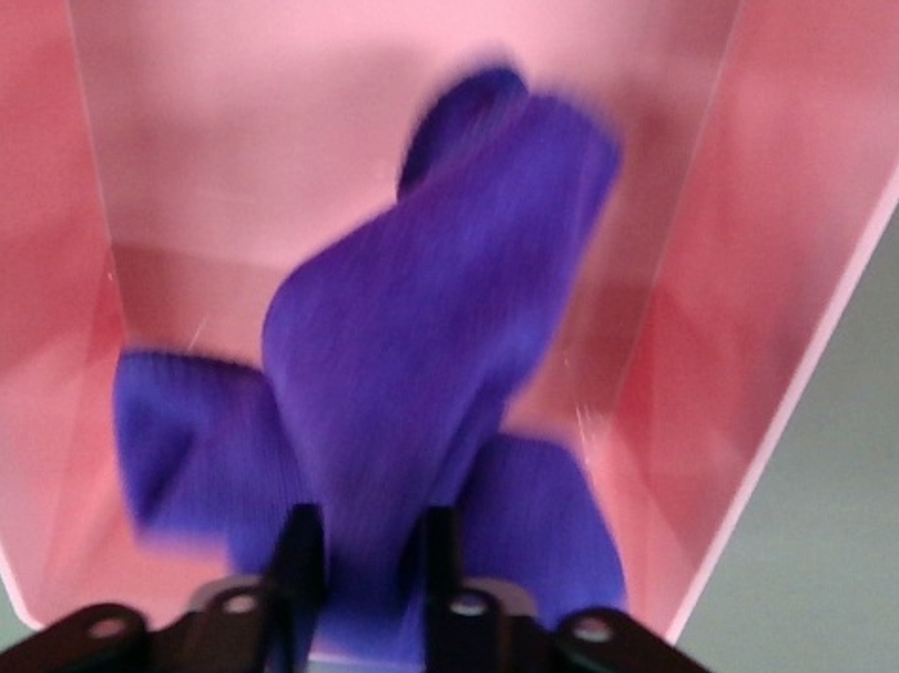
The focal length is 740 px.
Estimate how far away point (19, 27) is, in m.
0.219
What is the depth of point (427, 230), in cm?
17.1
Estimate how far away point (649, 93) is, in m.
0.252
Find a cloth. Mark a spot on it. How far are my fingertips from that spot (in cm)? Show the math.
Where the fingertips would meet: at (379, 550), depth ≈ 16.4 cm
Cloth: at (427, 347), depth ≈ 16.1 cm
Ahead = object depth − fingertip depth = 16.1 − 16.4 = -0.3 cm
Right of the fingertips ≈ 1.1 cm
Down from the fingertips ≈ -4.6 cm
Straight-line distance = √(ahead² + right² + down²) = √((-0.3)² + 1.1² + (-4.6)²) = 4.7 cm
